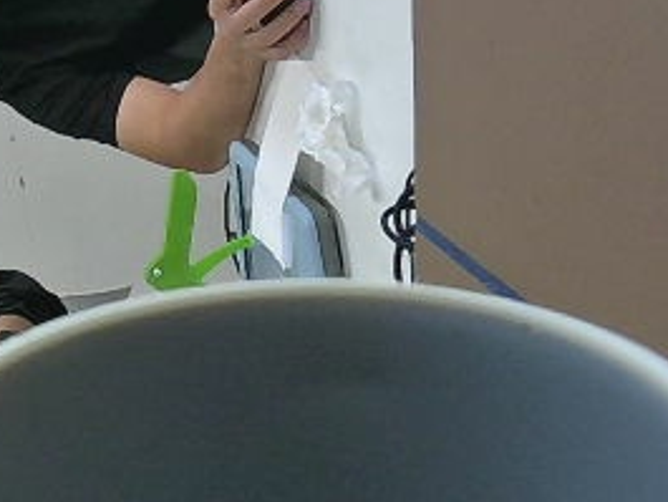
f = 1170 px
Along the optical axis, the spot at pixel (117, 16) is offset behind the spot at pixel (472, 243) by 0.78 m.
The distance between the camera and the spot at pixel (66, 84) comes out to 1.42 m.
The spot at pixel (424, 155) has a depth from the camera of 0.65 m.
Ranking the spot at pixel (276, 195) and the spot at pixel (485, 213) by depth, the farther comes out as the spot at pixel (276, 195).
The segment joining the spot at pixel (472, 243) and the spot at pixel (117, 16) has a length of 0.89 m.
